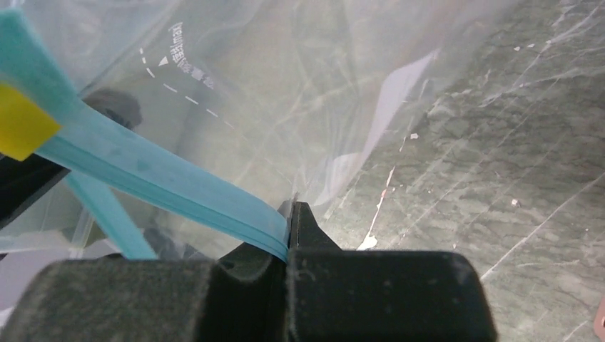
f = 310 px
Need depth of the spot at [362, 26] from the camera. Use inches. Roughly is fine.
Relative to the camera, the spot at [362, 26] sits at a depth of 14 inches.
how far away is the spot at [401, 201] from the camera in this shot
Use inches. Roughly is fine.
The spot at [401, 201] is at a depth of 13 inches.
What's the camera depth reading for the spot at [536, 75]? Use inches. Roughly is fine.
Relative to the camera, the spot at [536, 75] sits at a depth of 11 inches.
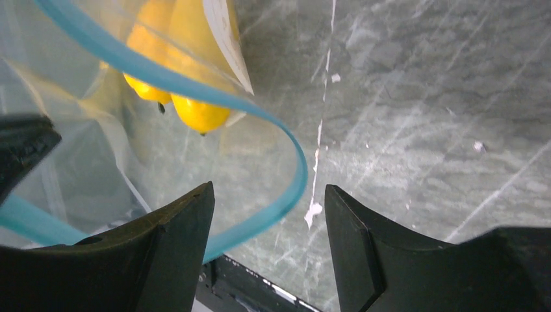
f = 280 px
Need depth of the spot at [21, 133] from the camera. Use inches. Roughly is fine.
Relative to the camera, the spot at [21, 133] sits at a depth of 4 inches.
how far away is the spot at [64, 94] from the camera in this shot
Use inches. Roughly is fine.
The spot at [64, 94] is at a depth of 13 inches.
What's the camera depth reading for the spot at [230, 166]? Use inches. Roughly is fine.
Relative to the camera, the spot at [230, 166] sits at a depth of 13 inches.
